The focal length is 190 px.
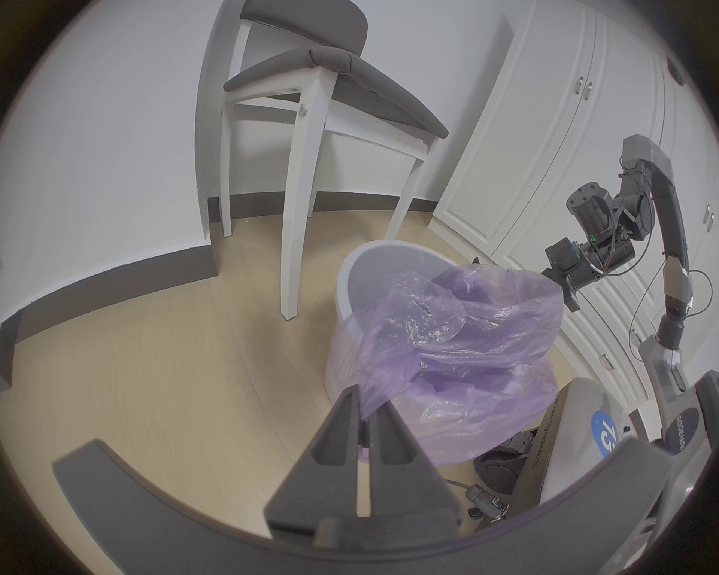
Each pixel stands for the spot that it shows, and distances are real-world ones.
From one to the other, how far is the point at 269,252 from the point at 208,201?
29.0cm

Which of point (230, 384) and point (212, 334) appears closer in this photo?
point (230, 384)

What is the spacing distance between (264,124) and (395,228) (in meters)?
0.527

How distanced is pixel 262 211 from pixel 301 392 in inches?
25.19

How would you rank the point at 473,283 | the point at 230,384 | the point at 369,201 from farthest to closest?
the point at 369,201
the point at 230,384
the point at 473,283

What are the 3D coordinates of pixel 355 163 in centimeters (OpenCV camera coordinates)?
(-1.3, -54.3, 74.8)

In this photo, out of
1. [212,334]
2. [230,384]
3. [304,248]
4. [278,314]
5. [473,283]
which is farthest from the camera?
[304,248]

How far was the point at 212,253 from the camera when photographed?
1.226 feet

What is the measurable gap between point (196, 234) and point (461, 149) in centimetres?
150.1

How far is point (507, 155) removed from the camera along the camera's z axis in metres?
0.623

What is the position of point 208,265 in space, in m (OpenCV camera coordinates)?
(-0.354, -0.055, 0.384)

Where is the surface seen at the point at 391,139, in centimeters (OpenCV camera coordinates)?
(5.4, -25.2, 27.5)

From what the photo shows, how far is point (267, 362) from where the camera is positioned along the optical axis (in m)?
0.326

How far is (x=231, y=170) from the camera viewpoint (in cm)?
48.5

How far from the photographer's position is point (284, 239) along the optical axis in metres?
0.278

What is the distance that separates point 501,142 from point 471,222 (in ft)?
1.387

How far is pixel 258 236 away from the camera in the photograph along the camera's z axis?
576 mm

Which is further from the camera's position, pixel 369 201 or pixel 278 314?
pixel 369 201

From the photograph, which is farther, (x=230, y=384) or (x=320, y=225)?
(x=320, y=225)

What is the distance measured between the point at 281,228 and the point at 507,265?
1004 mm

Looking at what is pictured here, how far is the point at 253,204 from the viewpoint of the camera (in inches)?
24.00

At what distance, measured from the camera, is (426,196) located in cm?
120.7

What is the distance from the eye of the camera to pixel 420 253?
28.2cm
